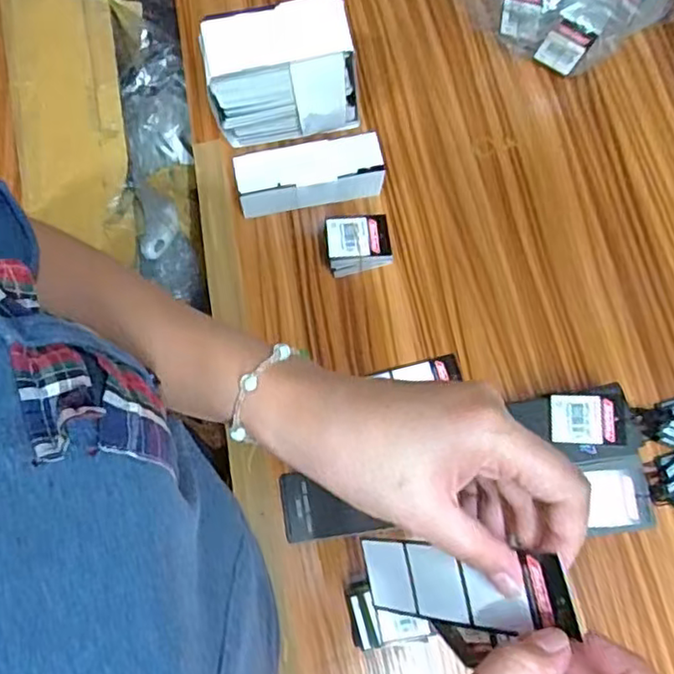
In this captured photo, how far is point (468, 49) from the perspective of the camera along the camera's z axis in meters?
0.631

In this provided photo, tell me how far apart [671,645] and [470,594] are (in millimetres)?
278

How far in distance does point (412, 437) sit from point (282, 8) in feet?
1.273

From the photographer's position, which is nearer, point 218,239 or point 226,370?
point 226,370

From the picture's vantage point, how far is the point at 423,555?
0.312m

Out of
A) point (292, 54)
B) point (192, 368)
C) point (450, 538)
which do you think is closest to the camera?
point (450, 538)

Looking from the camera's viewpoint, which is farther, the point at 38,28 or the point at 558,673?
the point at 38,28

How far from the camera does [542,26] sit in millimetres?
565

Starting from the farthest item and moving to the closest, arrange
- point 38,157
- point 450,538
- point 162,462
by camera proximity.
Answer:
point 38,157 > point 450,538 > point 162,462

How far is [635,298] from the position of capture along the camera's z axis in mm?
575

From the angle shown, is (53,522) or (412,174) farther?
(412,174)

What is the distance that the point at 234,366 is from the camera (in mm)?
290

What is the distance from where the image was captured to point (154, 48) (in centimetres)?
67.4

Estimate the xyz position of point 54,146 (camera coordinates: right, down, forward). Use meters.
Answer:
(-0.263, -0.177, 0.575)

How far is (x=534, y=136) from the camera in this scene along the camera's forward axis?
1.965ft

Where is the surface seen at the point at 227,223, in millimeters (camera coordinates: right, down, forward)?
(-100, -103, 573)

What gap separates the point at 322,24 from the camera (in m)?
0.491

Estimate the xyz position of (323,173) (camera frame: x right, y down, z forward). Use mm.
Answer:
(-12, -134, 527)

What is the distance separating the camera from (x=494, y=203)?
589 mm

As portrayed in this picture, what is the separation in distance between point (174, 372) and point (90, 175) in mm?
353

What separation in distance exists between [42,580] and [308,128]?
0.468 meters

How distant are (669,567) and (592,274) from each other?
24.2 centimetres

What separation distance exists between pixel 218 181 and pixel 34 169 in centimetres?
16.8
